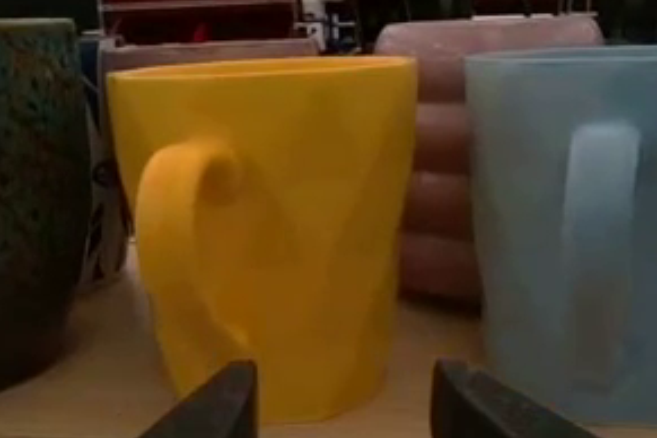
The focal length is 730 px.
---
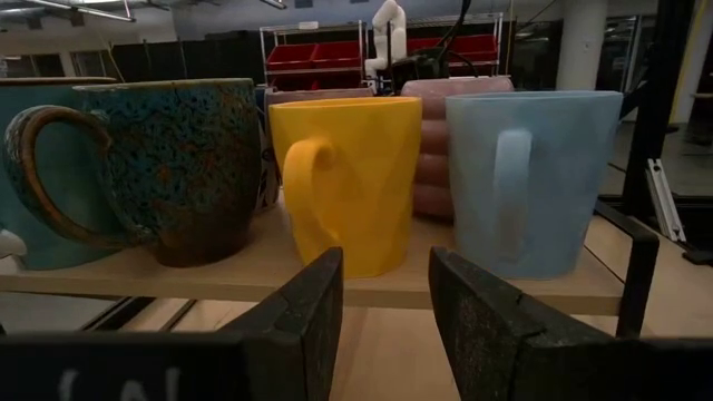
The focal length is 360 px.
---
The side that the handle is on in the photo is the right.
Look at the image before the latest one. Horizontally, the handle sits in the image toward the right.
